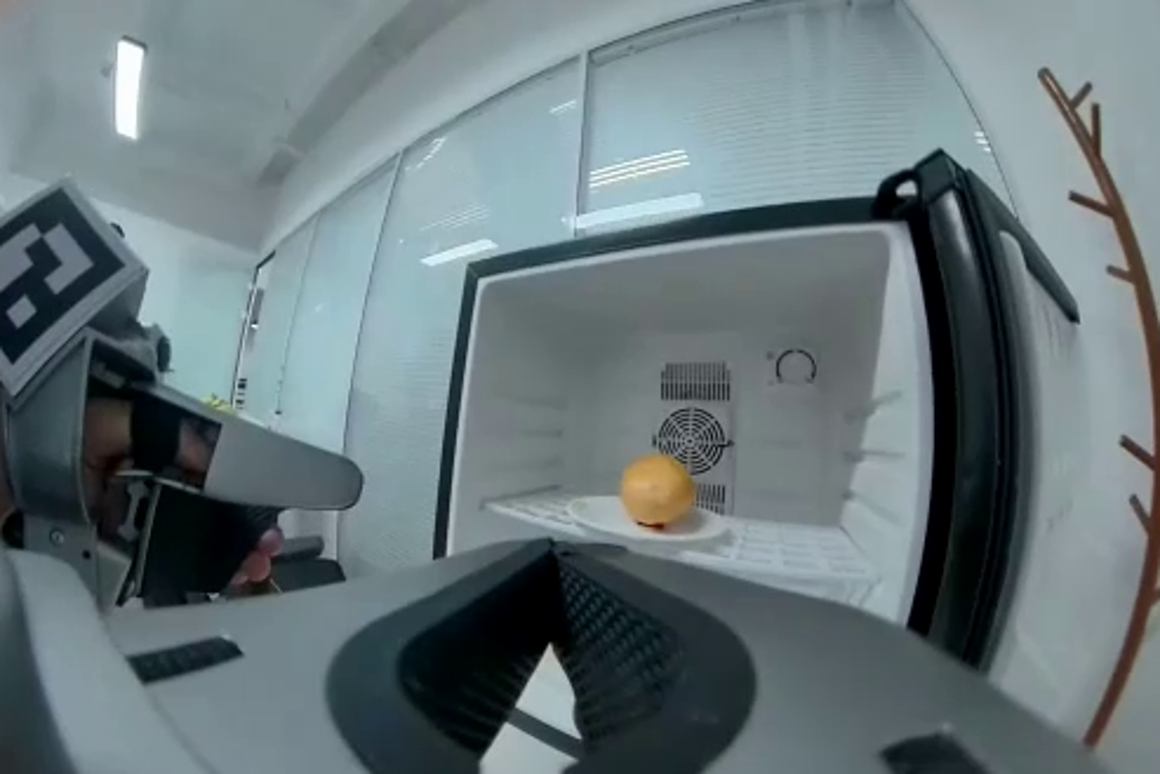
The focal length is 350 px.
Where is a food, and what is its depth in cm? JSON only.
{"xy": [655, 483], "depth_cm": 28.6}
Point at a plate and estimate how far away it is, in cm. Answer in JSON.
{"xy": [603, 516], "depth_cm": 31.0}
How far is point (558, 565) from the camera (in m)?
0.10
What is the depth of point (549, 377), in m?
0.45
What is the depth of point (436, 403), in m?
1.12
